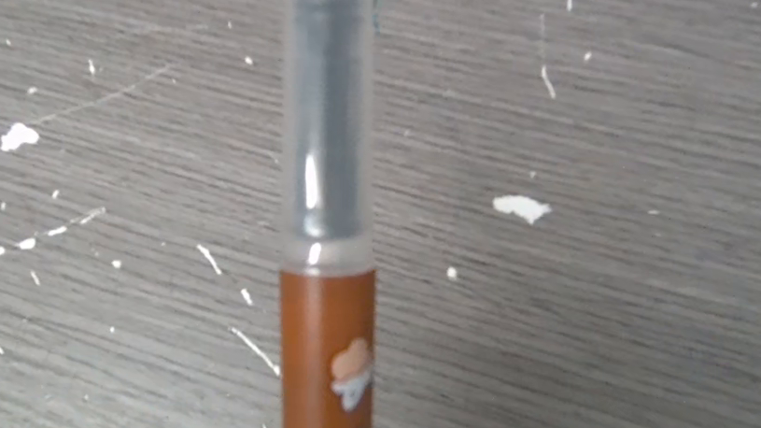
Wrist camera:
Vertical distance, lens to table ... 15.7 centimeters
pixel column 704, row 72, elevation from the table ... 0.0 centimeters
